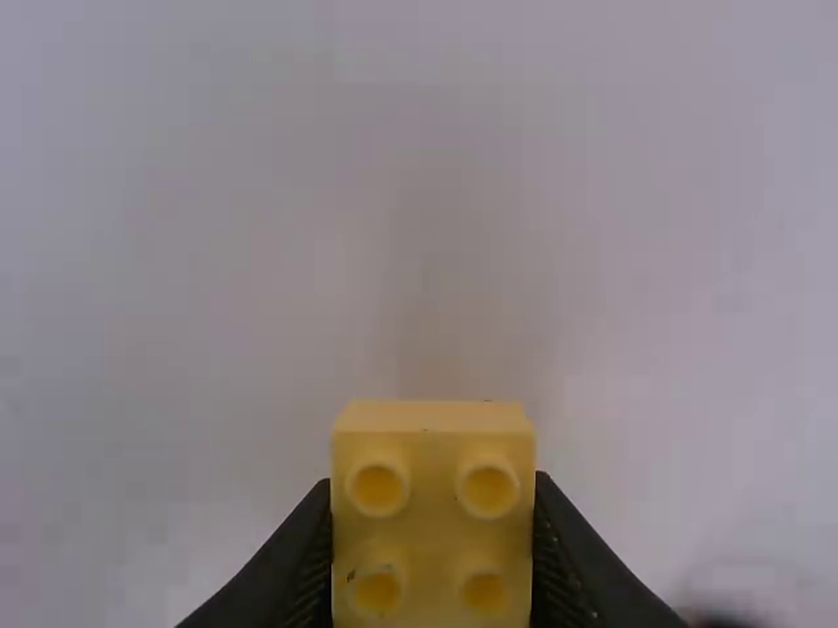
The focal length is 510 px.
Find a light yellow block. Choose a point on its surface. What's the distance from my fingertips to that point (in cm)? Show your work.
Where the fingertips would meet: at (432, 504), depth ≈ 9.5 cm
Light yellow block: at (435, 476), depth ≈ 7.8 cm
Forward = object depth − fingertip depth = 7.8 − 9.5 = -1.7 cm
Right of the fingertips ≈ 0.0 cm
Down from the fingertips ≈ -1.0 cm
Distance = √(forward² + right² + down²) = √((-1.7)² + 0.0² + (-1.0)²) = 2.0 cm
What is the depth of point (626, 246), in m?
0.11
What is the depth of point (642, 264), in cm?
11.4
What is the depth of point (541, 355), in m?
0.12
